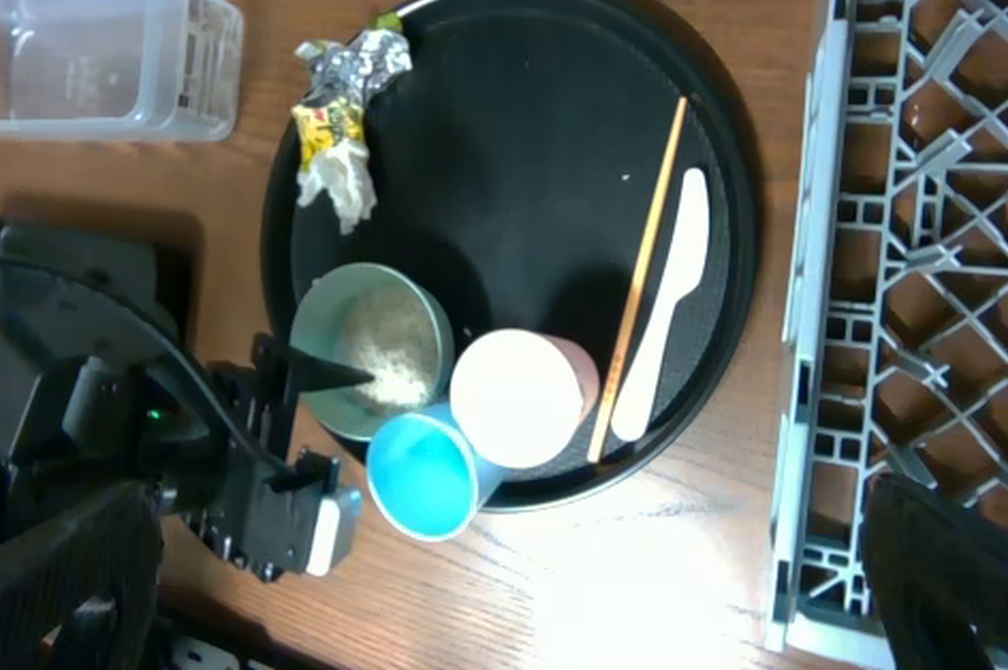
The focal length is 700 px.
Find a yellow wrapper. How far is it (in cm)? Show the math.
Position in the image: (334, 122)
Opposite edges: (299, 137), (362, 126)
Span in the image = sqrt((362 - 299)**2 + (137 - 126)**2) = 64 px
Physical span ~ 4.9 cm
Distance = focal length * physical span / span in the image = 700 * 4.9 / 64 = 53.6 cm
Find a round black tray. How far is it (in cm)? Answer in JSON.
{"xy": [520, 126], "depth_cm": 47.8}
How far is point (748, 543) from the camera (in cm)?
42.6
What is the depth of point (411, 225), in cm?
50.8
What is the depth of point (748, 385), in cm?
42.7
